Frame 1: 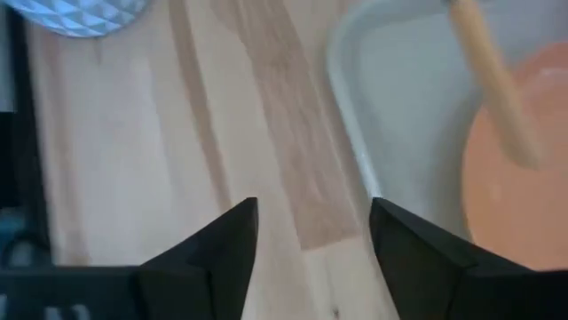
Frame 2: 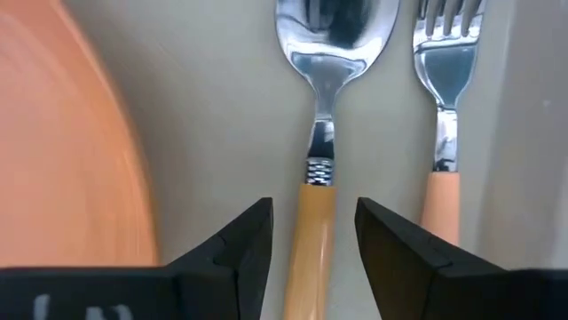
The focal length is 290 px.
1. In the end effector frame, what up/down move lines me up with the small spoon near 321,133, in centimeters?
Up: 2.6 centimetres
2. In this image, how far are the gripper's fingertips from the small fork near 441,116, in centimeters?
6.4 centimetres
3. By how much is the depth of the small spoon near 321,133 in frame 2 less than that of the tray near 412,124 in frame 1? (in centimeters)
11.4 centimetres
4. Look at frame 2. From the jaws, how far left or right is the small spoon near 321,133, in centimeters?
Right: 0.5 centimetres
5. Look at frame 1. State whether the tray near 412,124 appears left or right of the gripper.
Right
